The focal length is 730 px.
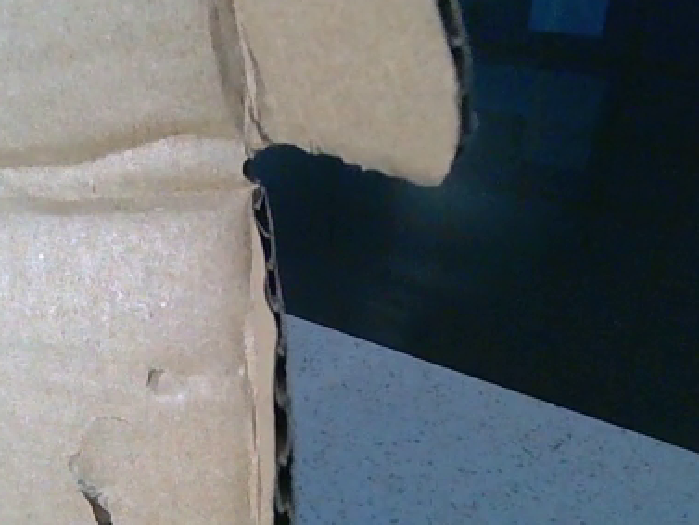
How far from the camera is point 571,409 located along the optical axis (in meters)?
0.438

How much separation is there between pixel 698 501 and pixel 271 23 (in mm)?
379

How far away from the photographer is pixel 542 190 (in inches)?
15.63

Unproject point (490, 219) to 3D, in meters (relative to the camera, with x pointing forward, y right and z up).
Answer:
(0.417, 0.077, 0.023)

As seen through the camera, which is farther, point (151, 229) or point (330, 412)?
point (330, 412)

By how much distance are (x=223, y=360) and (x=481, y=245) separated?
13.38 inches

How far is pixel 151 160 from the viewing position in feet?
0.331

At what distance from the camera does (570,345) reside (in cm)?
42.3

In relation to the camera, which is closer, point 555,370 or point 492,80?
point 492,80

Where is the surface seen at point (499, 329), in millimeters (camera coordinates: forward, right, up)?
(441, 88, -40)

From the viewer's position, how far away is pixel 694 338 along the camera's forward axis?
38.9 cm

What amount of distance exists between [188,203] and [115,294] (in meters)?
0.019

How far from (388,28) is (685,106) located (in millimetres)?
315

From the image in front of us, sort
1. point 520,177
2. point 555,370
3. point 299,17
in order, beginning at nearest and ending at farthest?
1. point 299,17
2. point 520,177
3. point 555,370

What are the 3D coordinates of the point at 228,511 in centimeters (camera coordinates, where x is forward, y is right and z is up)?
(10.3, -1.8, -3.7)

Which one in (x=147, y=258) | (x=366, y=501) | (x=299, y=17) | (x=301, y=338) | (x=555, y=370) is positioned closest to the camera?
(x=299, y=17)

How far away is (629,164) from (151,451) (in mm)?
321

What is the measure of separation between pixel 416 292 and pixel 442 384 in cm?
6.0

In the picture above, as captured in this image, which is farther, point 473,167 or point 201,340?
point 473,167

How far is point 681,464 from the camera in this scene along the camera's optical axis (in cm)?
40.2

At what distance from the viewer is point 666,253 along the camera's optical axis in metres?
0.380

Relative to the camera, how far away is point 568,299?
16.27 inches

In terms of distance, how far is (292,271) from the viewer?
0.501m
